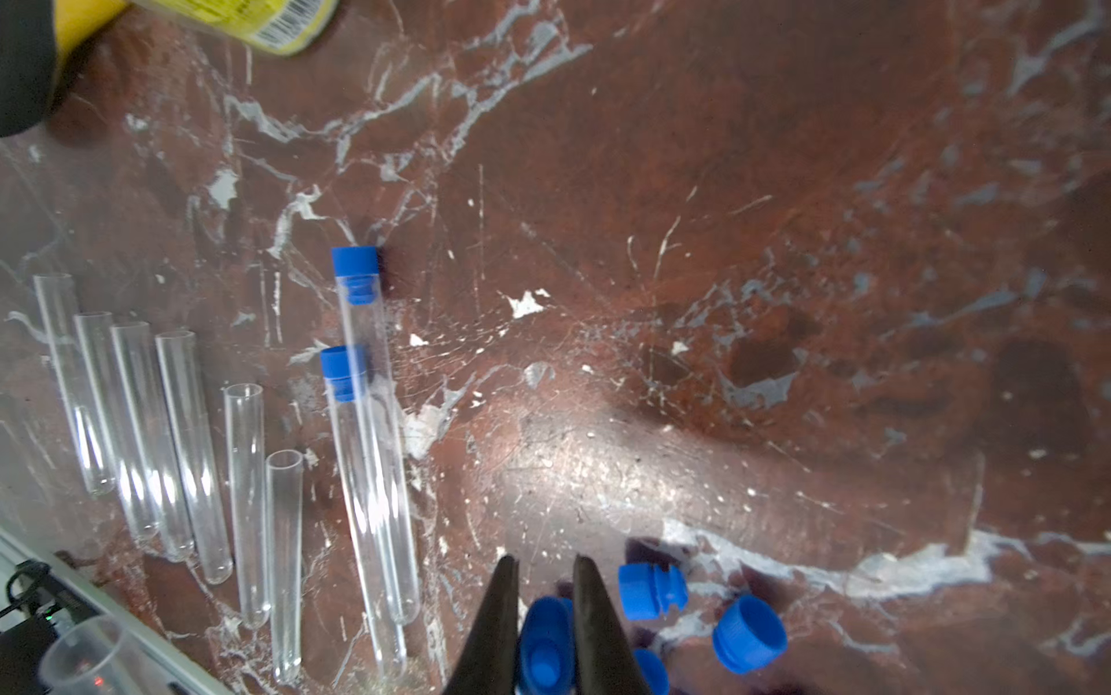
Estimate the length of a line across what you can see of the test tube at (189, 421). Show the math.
Actual size: about 15.6 cm
Endpoints: (174, 331), (218, 583)
Apparent size = sqrt((218 - 174)^2 + (583 - 331)^2) = 256 px
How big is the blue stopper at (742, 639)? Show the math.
Actual size: about 2.3 cm
Endpoints: (718, 659), (775, 614)
Apparent size = sqrt((775 - 718)^2 + (659 - 614)^2) = 73 px
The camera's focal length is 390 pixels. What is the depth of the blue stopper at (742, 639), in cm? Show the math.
Depth = focal length * actual size / apparent size = 390 * 2.3 / 73 = 12.3 cm
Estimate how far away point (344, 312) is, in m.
0.150
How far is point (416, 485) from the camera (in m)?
0.173
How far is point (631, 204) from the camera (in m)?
0.115
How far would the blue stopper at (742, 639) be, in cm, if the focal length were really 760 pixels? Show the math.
Depth = focal length * actual size / apparent size = 760 * 2.3 / 73 = 23.9 cm
